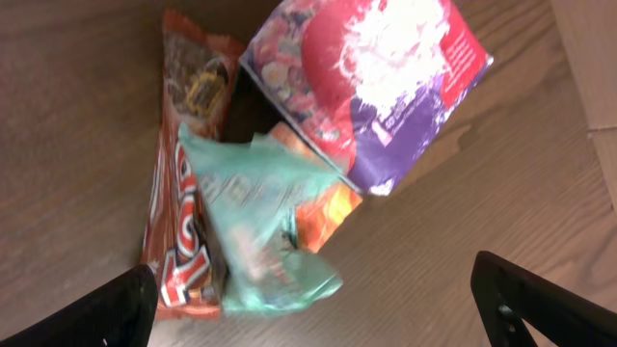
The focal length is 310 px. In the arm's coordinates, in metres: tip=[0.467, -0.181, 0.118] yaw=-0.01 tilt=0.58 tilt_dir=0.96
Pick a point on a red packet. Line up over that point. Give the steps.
Red packet: pixel (183, 255)
Spot straight below the gripper: (242, 231)
Error right in the image ~ -0.036 m
Error up in the image ~ -0.005 m
Image right, in the arm's axes = (cos(yaw), sin(yaw)) = (cos(-0.01), sin(-0.01)) = (1.000, -0.010)
Image up, in the arm's axes = (-sin(yaw), cos(yaw)) = (0.010, 1.000)
Move = error right * image right + error up * image up = -0.036 * (1.000, -0.010) + (-0.005) * (0.010, 1.000) = (-0.036, -0.005) m
Target = tip + move = (0.467, -0.181) + (-0.036, -0.005) = (0.431, -0.186) m
Distance to move = sqrt((-0.036)**2 + (-0.005)**2) = 0.036 m
Lined up to begin with (within 0.02 m)? 0.036 >= 0.02, so no
